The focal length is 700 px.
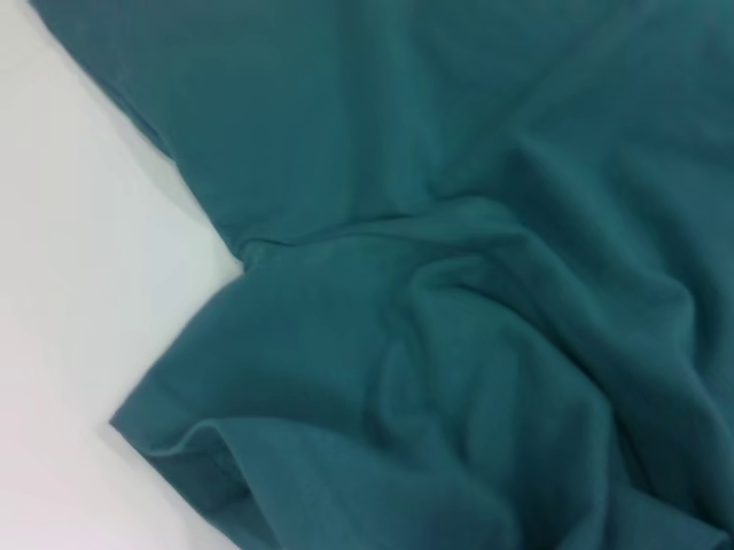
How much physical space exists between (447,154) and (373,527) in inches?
5.12

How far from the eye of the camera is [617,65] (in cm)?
25.8

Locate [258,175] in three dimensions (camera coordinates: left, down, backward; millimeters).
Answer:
(37, -38, -256)

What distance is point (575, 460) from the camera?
0.199m

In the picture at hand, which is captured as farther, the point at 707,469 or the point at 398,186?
the point at 398,186

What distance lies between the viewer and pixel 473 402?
215 millimetres

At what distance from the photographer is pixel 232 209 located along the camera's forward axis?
0.828ft

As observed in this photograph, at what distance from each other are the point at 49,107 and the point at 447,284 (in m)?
0.182

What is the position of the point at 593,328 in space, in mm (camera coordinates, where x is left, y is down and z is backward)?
(-71, 15, -212)

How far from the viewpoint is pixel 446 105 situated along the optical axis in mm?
259

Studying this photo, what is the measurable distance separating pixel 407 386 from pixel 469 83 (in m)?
0.119

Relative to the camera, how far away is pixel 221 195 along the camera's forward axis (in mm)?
255

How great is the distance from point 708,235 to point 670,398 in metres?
0.060

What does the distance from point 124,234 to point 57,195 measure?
0.035 m

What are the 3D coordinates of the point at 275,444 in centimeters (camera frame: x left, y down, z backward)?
(2.3, 4.6, -19.5)

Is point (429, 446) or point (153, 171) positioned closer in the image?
point (429, 446)

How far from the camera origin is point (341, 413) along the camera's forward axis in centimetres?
21.9

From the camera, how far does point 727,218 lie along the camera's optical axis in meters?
0.228

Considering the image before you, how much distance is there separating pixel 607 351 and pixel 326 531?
9.7 cm

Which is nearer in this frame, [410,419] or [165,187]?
[410,419]

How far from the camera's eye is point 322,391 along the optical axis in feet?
0.729
